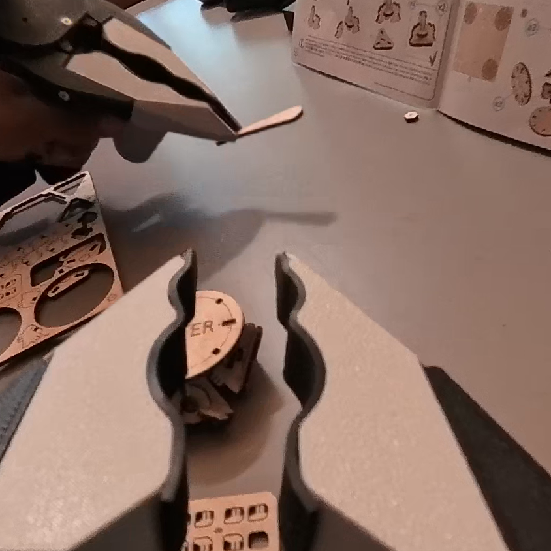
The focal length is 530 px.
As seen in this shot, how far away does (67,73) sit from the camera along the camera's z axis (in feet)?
0.935

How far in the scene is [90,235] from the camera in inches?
13.82

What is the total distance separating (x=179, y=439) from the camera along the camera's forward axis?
76 mm

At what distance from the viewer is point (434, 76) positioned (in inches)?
14.09

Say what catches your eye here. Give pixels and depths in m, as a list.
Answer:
- small slotted wooden plate (226, 535): 0.183 m

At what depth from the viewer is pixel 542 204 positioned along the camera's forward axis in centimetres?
27.5

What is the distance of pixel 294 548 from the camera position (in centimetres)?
7.7

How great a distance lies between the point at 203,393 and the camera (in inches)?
8.38

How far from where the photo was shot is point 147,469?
0.071 meters
